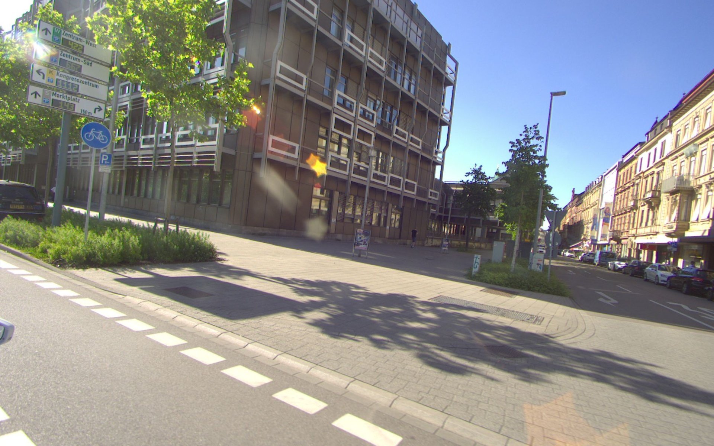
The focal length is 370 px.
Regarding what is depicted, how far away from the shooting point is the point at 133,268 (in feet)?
28.5

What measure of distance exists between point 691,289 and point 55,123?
31.2 m

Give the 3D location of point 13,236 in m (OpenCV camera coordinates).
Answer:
(-8.93, 0.08, 9.50)

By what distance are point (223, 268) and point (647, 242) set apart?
4141cm

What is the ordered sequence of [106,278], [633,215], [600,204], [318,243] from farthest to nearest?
[600,204] > [633,215] > [318,243] > [106,278]

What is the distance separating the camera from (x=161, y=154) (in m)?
24.5

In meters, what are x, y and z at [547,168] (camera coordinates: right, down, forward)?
(7.03, -2.31, 13.65)

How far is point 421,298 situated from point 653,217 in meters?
45.3

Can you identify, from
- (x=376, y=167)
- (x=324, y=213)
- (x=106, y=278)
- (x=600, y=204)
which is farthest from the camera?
(x=600, y=204)

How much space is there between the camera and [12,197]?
40.1 feet

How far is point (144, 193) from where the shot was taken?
2759 cm

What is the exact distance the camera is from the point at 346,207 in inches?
1107

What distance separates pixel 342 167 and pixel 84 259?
20.2 m

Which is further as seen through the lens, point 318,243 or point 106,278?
point 318,243

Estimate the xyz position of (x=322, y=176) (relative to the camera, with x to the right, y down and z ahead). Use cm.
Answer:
(-248, -377, 2546)

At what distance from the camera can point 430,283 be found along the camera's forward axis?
11492mm

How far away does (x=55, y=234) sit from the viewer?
32.3 ft

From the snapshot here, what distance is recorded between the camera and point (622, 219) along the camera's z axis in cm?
5543

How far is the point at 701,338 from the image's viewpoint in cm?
801

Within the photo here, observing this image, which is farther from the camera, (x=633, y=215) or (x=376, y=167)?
(x=633, y=215)

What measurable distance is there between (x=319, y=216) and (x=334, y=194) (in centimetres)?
198

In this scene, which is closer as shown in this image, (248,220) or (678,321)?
(678,321)

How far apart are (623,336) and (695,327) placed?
411cm
